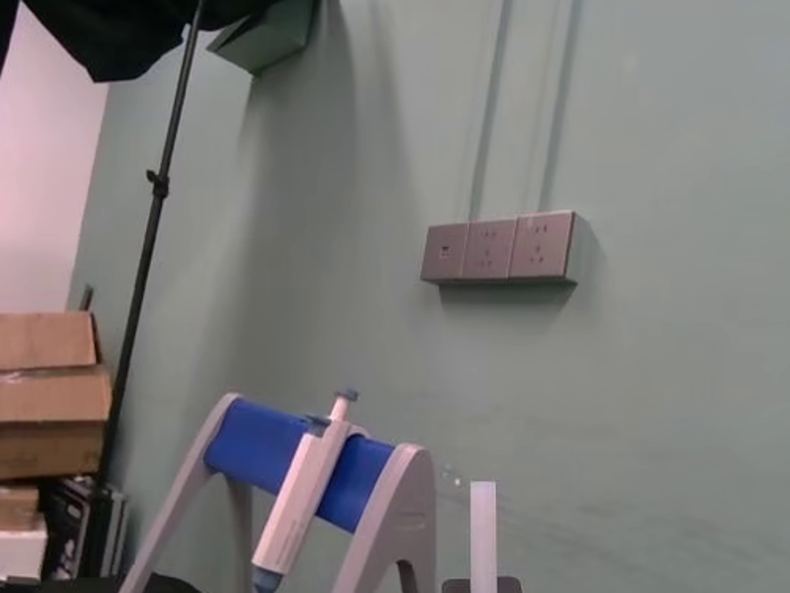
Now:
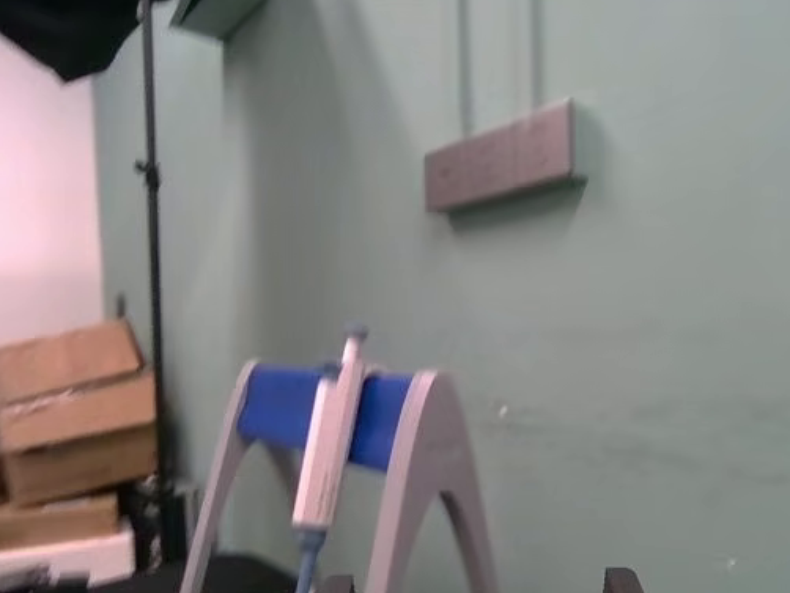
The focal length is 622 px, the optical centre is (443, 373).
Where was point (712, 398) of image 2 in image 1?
[655, 510]
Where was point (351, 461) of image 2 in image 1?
[319, 515]
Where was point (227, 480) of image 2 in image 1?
[184, 506]
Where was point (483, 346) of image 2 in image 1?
[450, 417]
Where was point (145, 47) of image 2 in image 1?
[182, 73]
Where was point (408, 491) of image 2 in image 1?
[372, 555]
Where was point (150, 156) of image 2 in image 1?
[163, 169]
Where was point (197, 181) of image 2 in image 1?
[198, 196]
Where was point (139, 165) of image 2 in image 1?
[149, 175]
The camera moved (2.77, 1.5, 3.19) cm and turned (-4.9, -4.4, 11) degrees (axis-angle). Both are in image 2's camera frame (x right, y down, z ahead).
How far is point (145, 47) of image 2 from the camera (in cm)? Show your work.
In image 1: (182, 73)
Lens distortion: small
Corrected for the turn = (182, 73) rotated by (4.9, 4.4, -11) degrees = (169, 69)
Parallax in x = 169 − 145 = 24 px
Pixels from centre = 169 − 443 = -274 px
Depth = (focal length × move right − pixels from centre × move ahead) / parallax = (622 × 2.77 − (-274) × 3.19) / 24 = (1722.94 − (-874.06)) / 24 = 2597 / 24 = 108.2 cm
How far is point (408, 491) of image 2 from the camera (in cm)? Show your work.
In image 1: (372, 555)
Lens distortion: small
Corrected for the turn = (372, 555) rotated by (4.9, 4.4, -11) degrees = (451, 504)
Parallax in x = 451 − 408 = 43 px
Pixels from centre = 451 − 443 = 8 px
Depth = (focal length × move right − pixels from centre × move ahead) / parallax = (622 × 2.77 − 8 × 3.19) / 43 = (1722.94 − 25.52) / 43 = 1697.42 / 43 = 39.5 cm
